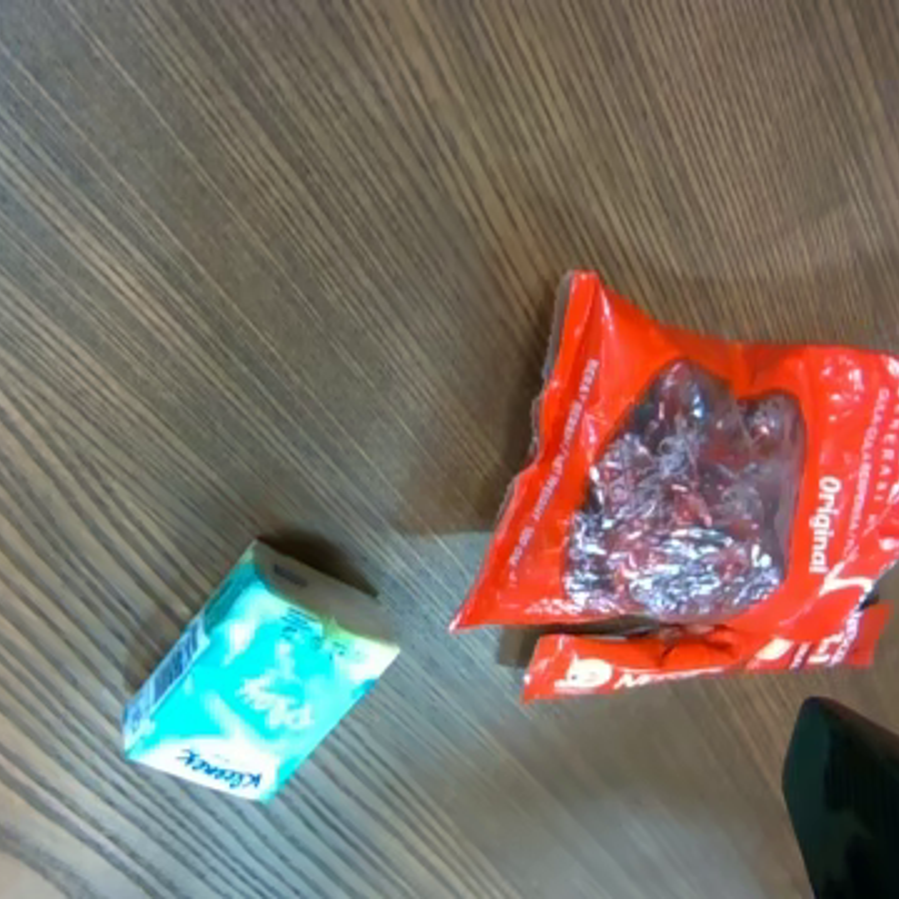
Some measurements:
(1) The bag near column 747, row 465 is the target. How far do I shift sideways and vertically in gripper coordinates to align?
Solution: Right 104 millimetres, down 32 millimetres.
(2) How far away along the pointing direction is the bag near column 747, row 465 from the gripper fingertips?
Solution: Approximately 133 millimetres.
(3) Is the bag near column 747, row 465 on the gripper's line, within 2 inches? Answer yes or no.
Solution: No.
